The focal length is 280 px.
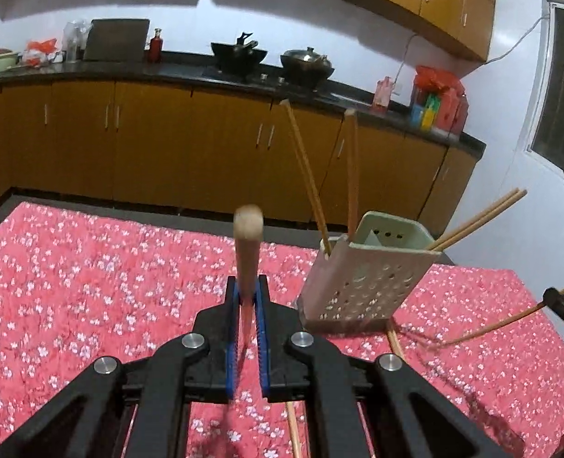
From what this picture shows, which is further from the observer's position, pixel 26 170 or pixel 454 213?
pixel 454 213

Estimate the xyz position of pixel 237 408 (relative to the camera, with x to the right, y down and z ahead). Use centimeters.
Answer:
(-3.6, 17.1, 22.9)

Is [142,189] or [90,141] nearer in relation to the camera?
[90,141]

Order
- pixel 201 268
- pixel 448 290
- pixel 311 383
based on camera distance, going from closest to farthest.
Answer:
pixel 311 383 → pixel 201 268 → pixel 448 290

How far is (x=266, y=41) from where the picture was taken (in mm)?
1522

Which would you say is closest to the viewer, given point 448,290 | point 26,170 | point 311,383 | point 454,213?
point 311,383

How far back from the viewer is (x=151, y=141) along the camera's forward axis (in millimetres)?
1217

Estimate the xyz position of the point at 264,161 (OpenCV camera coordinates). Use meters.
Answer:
(-0.088, -0.340, 1.405)

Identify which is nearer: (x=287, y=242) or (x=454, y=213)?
(x=287, y=242)

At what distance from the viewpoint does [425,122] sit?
1804 millimetres

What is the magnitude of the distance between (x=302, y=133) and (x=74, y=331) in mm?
1314

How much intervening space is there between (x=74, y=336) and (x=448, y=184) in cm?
208.3

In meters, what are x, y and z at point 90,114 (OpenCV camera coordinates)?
(-0.909, -0.549, 1.060)

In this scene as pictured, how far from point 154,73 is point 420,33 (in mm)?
1883

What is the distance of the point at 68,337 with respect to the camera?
0.219 meters

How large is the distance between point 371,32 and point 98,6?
1.872 m

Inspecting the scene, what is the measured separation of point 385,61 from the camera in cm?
171.8

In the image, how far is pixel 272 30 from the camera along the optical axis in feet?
4.871

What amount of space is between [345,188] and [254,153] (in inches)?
22.27

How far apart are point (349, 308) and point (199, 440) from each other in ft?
0.702

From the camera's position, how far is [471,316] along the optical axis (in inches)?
17.03

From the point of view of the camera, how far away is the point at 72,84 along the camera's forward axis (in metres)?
0.948

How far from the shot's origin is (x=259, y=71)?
1530 millimetres
